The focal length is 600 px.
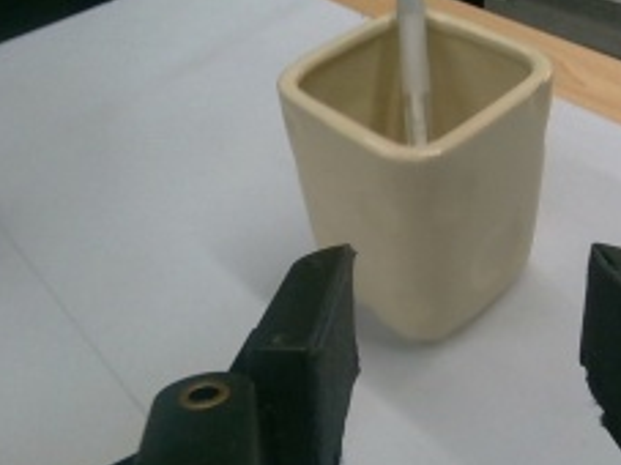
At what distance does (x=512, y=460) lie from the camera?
20.9cm

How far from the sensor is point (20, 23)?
94.3 centimetres

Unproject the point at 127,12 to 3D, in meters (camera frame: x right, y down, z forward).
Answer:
(-0.150, -0.185, 0.541)

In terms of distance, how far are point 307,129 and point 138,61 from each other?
308 millimetres

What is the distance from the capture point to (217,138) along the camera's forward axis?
39.3 cm

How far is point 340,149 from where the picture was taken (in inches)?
7.84

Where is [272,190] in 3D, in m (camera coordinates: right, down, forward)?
(-0.020, -0.024, 0.348)

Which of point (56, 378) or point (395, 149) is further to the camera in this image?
point (56, 378)

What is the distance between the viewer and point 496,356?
0.793 feet

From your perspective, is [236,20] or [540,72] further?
[236,20]

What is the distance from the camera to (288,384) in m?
0.08

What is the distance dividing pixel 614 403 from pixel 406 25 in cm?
18.7

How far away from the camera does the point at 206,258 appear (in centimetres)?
31.8

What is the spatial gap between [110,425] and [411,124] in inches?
6.93

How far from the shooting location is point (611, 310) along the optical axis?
0.08 m

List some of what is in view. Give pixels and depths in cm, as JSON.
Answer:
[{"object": "pen", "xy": [411, 45], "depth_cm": 23.7}, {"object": "cup", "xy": [422, 170], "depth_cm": 18.1}]

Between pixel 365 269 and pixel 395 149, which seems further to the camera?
pixel 365 269

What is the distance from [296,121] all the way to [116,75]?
29.6 centimetres
